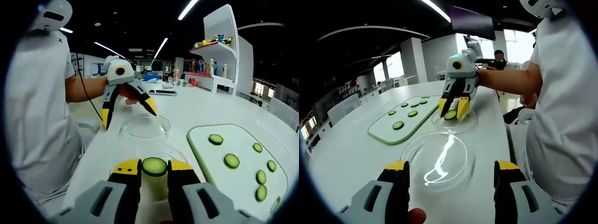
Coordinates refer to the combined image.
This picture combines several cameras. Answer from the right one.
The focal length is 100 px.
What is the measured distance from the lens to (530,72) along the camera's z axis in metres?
0.24

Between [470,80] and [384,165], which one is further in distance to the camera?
[470,80]

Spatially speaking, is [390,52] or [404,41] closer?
[404,41]

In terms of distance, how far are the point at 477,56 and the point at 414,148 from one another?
102.7 cm

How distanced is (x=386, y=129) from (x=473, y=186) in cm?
24.7

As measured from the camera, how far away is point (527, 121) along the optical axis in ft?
1.19

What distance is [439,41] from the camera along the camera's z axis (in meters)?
3.90

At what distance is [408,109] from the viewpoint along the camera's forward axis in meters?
0.32

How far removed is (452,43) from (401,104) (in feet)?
15.52

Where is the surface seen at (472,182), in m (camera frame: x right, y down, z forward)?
(0.026, 0.087, 0.101)

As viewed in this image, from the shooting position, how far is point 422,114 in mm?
272

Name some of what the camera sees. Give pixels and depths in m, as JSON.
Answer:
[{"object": "lid", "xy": [438, 159], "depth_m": 0.143}, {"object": "green-edged cutting board", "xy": [388, 129], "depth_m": 0.227}, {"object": "slice", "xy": [450, 115], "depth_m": 0.233}]

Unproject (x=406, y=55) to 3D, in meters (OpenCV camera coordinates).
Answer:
(-2.043, -2.629, 3.531)

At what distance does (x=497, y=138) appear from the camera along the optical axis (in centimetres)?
16.3

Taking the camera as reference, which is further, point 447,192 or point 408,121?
point 408,121

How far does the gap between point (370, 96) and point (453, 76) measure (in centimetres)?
240.0

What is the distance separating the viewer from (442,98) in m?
0.25

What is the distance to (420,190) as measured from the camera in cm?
9.4
